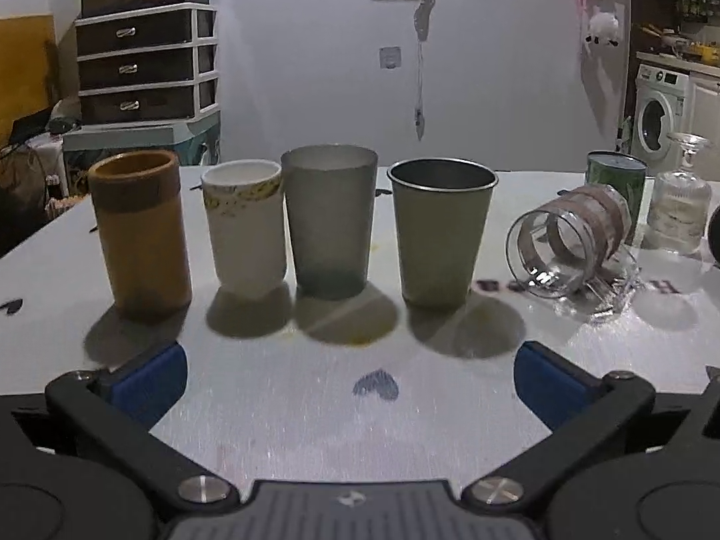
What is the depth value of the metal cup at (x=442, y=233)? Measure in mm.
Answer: approx. 343 mm
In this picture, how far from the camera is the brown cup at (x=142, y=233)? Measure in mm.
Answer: approx. 329 mm
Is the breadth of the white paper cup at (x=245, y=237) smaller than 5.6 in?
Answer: yes
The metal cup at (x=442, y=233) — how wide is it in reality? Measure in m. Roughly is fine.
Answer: approx. 0.06 m
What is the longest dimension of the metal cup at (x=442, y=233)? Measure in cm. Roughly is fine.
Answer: approx. 12 cm
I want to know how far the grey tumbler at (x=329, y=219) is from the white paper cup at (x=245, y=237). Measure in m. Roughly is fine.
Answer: approx. 0.06 m
